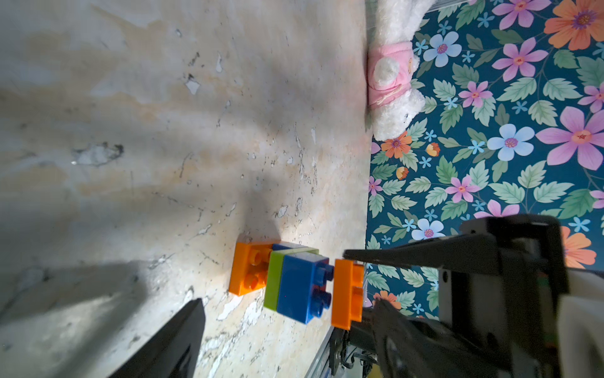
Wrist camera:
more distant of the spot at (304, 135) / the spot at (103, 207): The spot at (304, 135)
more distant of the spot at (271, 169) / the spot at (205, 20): The spot at (271, 169)
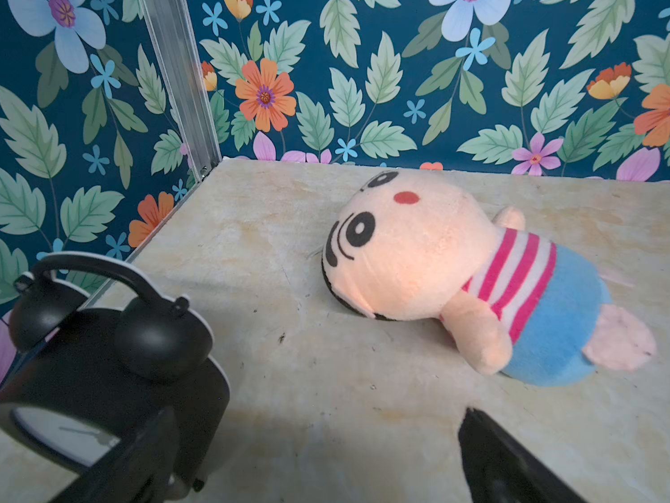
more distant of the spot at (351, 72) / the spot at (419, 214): The spot at (351, 72)
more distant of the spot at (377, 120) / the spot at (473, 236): The spot at (377, 120)
